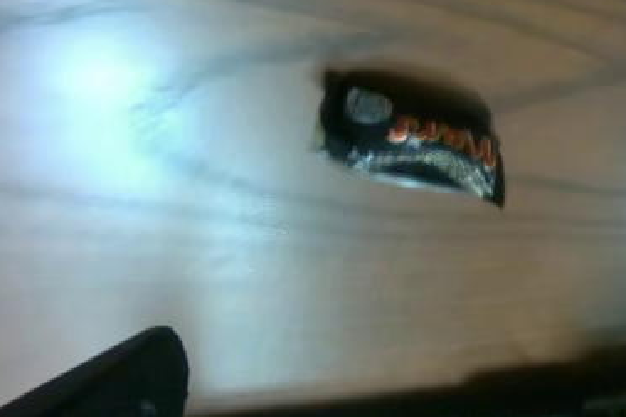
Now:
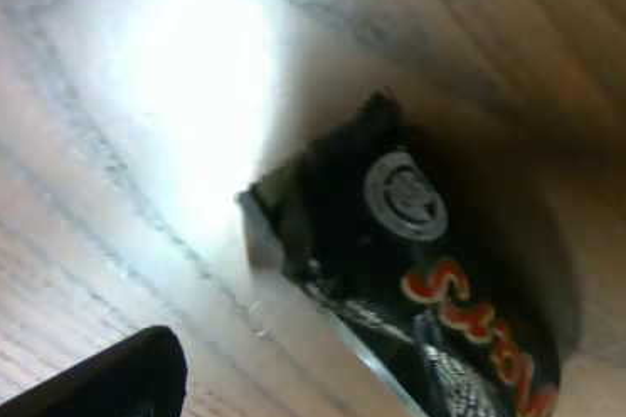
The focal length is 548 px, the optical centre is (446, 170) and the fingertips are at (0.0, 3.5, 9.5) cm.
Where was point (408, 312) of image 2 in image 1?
[400, 147]
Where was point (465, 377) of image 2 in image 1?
[447, 158]
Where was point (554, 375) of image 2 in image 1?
[484, 131]
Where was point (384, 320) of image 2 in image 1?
[394, 156]
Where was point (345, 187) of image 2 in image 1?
[341, 118]
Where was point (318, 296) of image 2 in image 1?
[363, 165]
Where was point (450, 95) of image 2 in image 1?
[351, 50]
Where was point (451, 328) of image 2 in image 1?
[420, 141]
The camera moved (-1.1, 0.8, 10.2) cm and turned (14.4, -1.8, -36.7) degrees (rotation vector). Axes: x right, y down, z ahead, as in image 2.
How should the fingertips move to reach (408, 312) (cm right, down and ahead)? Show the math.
Match in image 1: (400, 147)
Lens distortion: small
Without the rotation = (400, 147) rotated by (-14.4, 1.8, 36.7) degrees = (396, 259)
Parallax in y = 259 - 312 = -53 px
Pixels from centre = 259 - 170 = 89 px
Depth = (focal length * move down - pixels from centre * move ahead) / parallax = (548 * 0.8 - 89 * 10.2) / (-53) = (438.4 - 907.8) / (-53) = -469.4 / (-53) = 8.9 cm
Right of the camera = (x - centre x) * depth / focal length = (408 - 446) * 8.9 / 548 = -0.6 cm
Down from the camera = (y - centre y) * depth / focal length = (312 - 170) * 8.9 / 548 = 2.3 cm
From the fingertips = (right, down, depth) - fingertips = (-0.6, 2.3, 8.9) - (0.0, 3.5, 9.5) = (-0.6, -1.2, -0.6) cm
Between the fingers? maybe
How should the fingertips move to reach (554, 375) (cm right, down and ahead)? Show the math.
Match in image 1: (484, 131)
Lens distortion: small
Without the rotation = (484, 131) rotated by (-14.4, 1.8, 36.7) degrees = (474, 297)
Parallax in x = 474 - 554 = -80 px
Pixels from centre = 474 - 446 = 28 px
Depth = (focal length * move right - pixels from centre * move ahead) / parallax = (548 * (-1.1) - 28 * 10.2) / (-80) = (-602.8 - 285.6) / (-80) = -888.4 / (-80) = 11.1 cm
Right of the camera = (x - centre x) * depth / focal length = (554 - 446) * 11.1 / 548 = 2.2 cm
Down from the camera = (y - centre y) * depth / focal length = (375 - 170) * 11.1 / 548 = 4.2 cm
From the fingertips = (right, down, depth) - fingertips = (2.2, 4.2, 11.1) - (0.0, 3.5, 9.5) = (2.2, 0.7, 1.6) cm
Between the fingers? maybe
